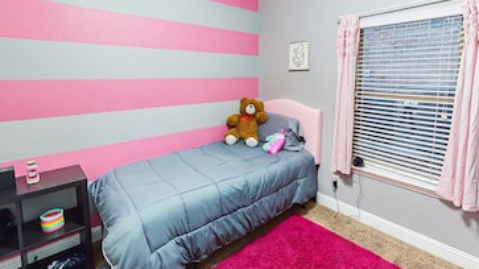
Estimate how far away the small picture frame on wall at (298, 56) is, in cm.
283.2
